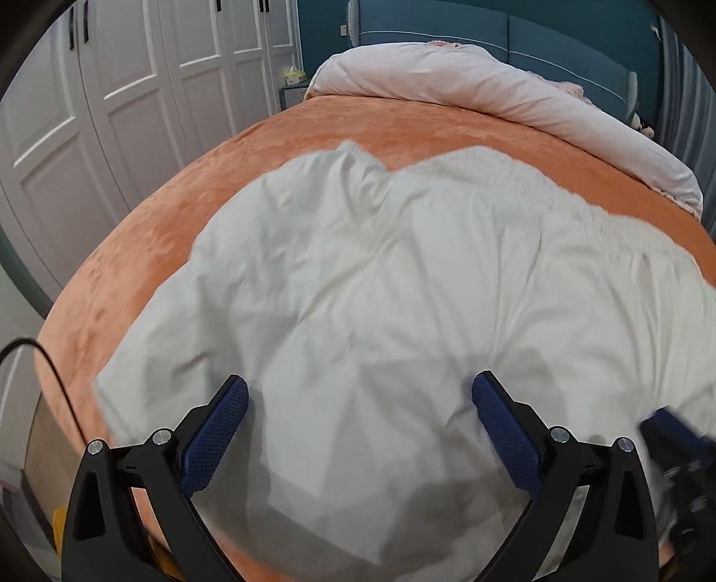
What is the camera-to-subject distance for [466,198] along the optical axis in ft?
0.500

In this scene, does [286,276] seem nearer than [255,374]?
No

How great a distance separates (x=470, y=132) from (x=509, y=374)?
1.952 ft

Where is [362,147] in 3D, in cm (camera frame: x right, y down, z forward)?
(0.6, -25.3, 41.1)

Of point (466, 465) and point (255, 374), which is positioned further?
point (255, 374)

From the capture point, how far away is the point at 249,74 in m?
1.090

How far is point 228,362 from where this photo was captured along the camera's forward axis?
0.364ft

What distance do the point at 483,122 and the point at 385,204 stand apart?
0.692 m

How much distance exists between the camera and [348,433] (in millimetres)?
96

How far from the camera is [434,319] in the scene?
0.385ft

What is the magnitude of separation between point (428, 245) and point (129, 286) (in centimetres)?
28.7

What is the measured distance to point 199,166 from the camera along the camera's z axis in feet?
1.358

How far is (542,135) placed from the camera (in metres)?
0.582

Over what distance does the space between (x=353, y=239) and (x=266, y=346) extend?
72 millimetres

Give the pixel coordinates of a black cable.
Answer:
(53, 371)

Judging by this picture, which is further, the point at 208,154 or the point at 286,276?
the point at 208,154

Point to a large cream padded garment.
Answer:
[402, 268]

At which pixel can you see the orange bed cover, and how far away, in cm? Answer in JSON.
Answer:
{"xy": [178, 201], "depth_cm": 32.7}

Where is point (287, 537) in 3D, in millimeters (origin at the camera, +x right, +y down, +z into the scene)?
(-26, 87, 74)

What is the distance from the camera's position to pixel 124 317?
194 mm
